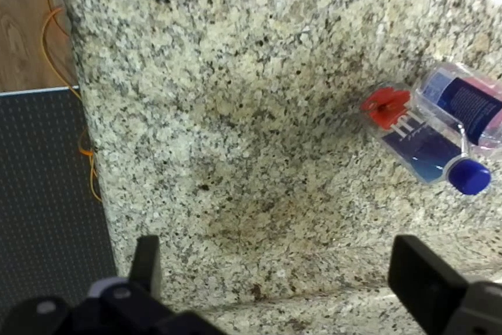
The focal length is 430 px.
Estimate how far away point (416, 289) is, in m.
0.144
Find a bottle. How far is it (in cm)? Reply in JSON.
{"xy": [421, 138], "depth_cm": 42.7}
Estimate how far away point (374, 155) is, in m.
0.586
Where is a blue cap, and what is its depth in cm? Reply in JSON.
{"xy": [468, 175], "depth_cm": 39.5}
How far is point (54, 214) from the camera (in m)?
1.571
